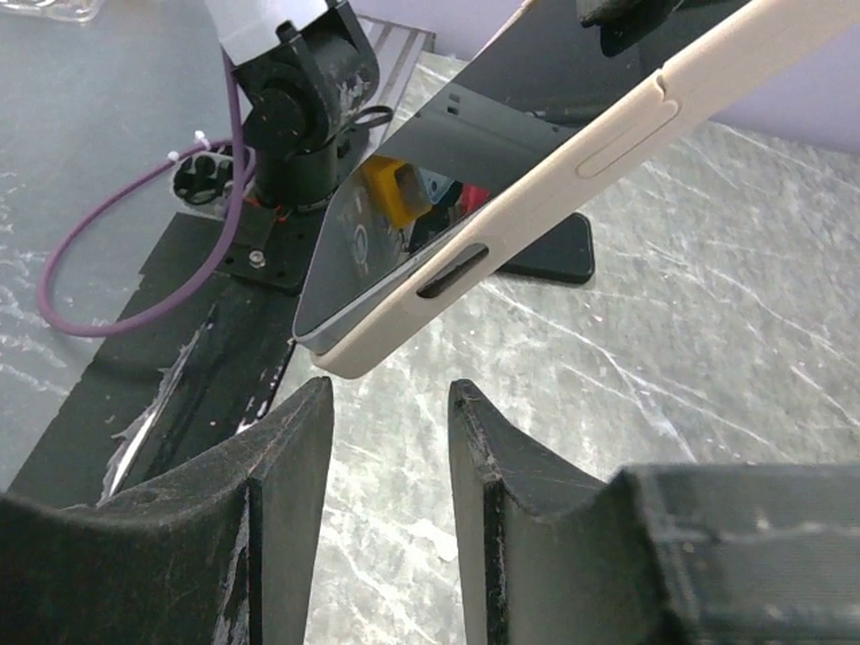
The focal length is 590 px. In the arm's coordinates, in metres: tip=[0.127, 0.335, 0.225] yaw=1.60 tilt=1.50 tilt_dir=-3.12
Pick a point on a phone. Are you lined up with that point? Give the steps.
Phone: at (598, 77)
Spot straight below the gripper: (391, 393)
Gap right in the image ≈ 0.033 m
Gap up in the image ≈ 0.030 m
Image right, in the arm's axes = (cos(yaw), sin(yaw)) = (cos(1.60), sin(1.60)) = (-0.029, 1.000)
Image up, in the arm's axes = (-sin(yaw), cos(yaw)) = (-1.000, -0.029)
Move = gap right × image right + gap up × image up = 0.033 × (-0.029, 1.000) + 0.030 × (-1.000, -0.029) = (-0.031, 0.032) m
New position = tip + move = (0.127, 0.335) + (-0.031, 0.032) = (0.096, 0.367) m
Distance to move = √((-0.031)² + 0.032²) = 0.045 m
Lined up (within 0.02 m)? 0.045 ≥ 0.02, so no
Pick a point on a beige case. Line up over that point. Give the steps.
Beige case: at (777, 30)
Spot straight below the gripper: (391, 393)
Gap right in the image ≈ 0.045 m
Gap up in the image ≈ 0.007 m
Image right, in the arm's axes = (cos(yaw), sin(yaw)) = (cos(1.60), sin(1.60)) = (-0.029, 1.000)
Image up, in the arm's axes = (-sin(yaw), cos(yaw)) = (-1.000, -0.029)
Move = gap right × image right + gap up × image up = 0.045 × (-0.029, 1.000) + 0.007 × (-1.000, -0.029) = (-0.008, 0.045) m
New position = tip + move = (0.127, 0.335) + (-0.008, 0.045) = (0.119, 0.380) m
Distance to move = √((-0.008)² + 0.045²) = 0.046 m
Already lined up (within 0.02 m)? 0.046 ≥ 0.02, so no
